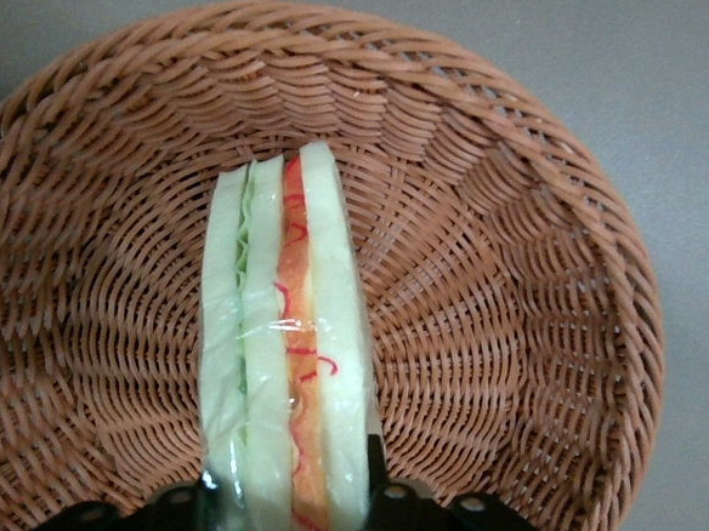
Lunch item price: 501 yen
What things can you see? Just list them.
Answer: A wrapped sandwich, a woven basket, black gripper fingers and a grey surface.
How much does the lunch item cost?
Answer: 501 yen.
The point at 83,140 is how far from the sandwich seen at 288,365?
Answer: Around 116 mm.
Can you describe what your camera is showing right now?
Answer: I'm looking down at a round, brown woven basket on a plain grey surface. A sandwich in clear wrapping, with white bread and green and orange-red filling, is over the basket. Black gripper fingers are on either side of its lower end.
How far is the sandwich seen at 288,365 from me, looking through this camera?
Answer: Around 130 mm.
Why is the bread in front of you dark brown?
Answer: It isn't; the bread is white.
Which of the point at 317,449 or the point at 83,140 is the shorter distance from the camera?
Answer: The point at 317,449.
